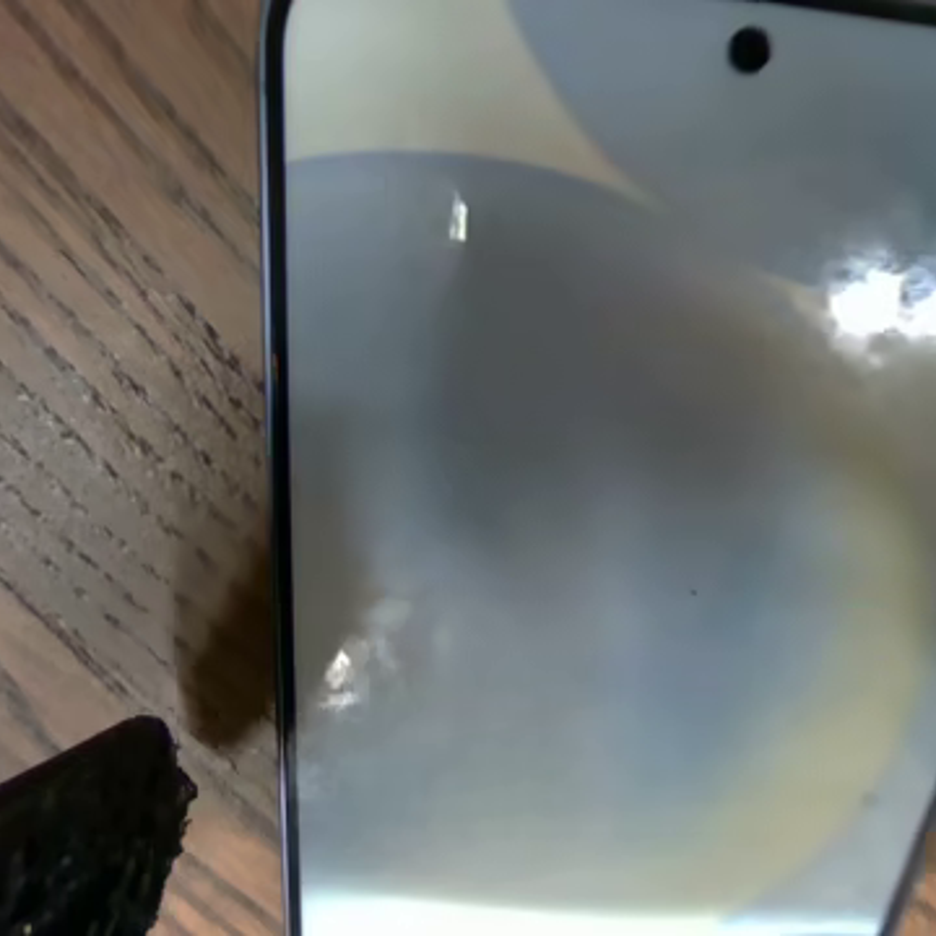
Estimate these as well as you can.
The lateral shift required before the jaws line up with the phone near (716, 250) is 1.2 cm right.
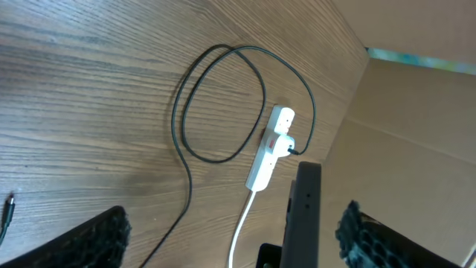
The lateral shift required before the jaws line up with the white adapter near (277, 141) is 8.0 cm right.
